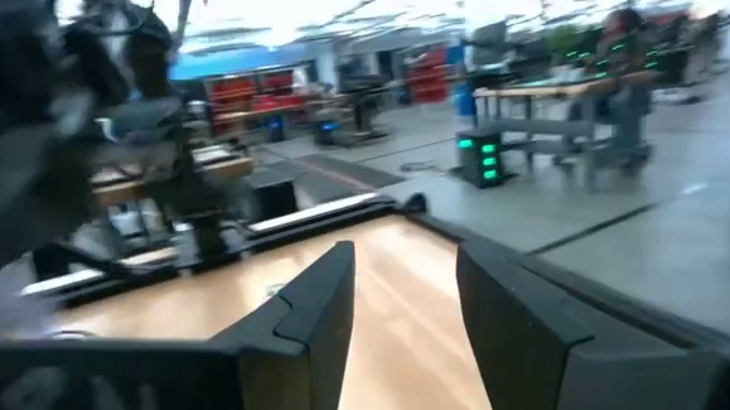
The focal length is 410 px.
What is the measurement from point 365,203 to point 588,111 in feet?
10.120

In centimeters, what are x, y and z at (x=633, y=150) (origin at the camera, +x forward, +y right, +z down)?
(347.2, 233.1, -47.2)

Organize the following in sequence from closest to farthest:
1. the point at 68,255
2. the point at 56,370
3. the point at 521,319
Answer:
the point at 56,370 → the point at 521,319 → the point at 68,255

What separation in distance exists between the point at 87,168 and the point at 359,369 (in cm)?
29.6

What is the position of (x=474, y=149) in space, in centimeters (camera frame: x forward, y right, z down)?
(372.7, 101.4, -51.6)

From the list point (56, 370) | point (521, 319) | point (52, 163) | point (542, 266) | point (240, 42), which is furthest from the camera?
point (240, 42)

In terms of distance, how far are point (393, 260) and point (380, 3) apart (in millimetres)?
5481

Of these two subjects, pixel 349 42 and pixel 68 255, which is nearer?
pixel 68 255

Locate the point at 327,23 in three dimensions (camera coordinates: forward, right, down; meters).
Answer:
(5.356, -0.508, -2.444)

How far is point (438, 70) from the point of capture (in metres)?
5.608

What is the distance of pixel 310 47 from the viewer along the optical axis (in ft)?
17.752

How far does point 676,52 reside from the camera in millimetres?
4348

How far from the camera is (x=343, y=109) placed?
5698 millimetres

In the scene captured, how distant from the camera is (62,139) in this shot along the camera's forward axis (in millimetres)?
214

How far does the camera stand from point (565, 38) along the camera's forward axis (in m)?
3.873

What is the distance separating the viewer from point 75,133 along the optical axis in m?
0.221

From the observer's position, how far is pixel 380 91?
5677 mm

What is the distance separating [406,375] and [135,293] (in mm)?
511

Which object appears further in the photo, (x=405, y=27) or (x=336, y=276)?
(x=405, y=27)

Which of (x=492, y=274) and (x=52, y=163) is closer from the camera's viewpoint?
(x=492, y=274)

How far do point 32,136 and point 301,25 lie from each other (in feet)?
18.612

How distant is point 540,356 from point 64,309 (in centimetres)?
78.9

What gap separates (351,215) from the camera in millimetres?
839
